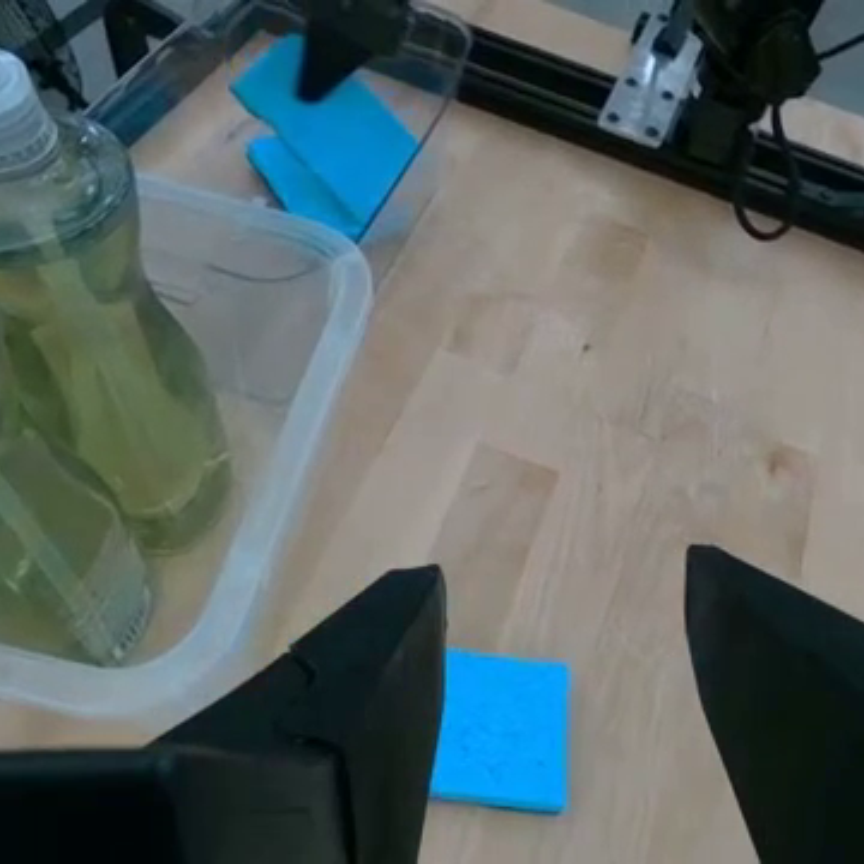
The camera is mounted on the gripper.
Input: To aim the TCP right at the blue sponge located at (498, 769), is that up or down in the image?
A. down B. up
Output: A
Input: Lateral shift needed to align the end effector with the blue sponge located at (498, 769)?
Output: 0.006 m to the left
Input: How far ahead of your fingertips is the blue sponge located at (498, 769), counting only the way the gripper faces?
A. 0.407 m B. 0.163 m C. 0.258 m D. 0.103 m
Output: B
